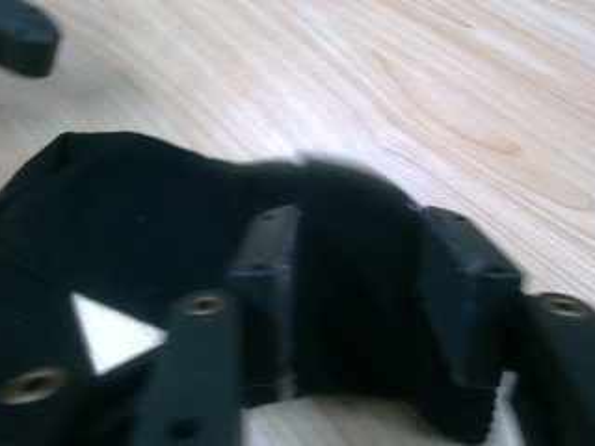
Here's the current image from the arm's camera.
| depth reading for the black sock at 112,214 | 18.1 centimetres |
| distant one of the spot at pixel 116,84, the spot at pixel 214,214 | the spot at pixel 116,84 |
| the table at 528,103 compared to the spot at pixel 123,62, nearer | the table at 528,103 |
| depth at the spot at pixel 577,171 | 18.4 centimetres |
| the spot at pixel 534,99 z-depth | 20.7 centimetres |
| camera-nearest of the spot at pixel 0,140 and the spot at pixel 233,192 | the spot at pixel 233,192 |
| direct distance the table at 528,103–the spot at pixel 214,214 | 17.1 centimetres |
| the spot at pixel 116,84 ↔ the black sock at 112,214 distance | 9.5 centimetres |
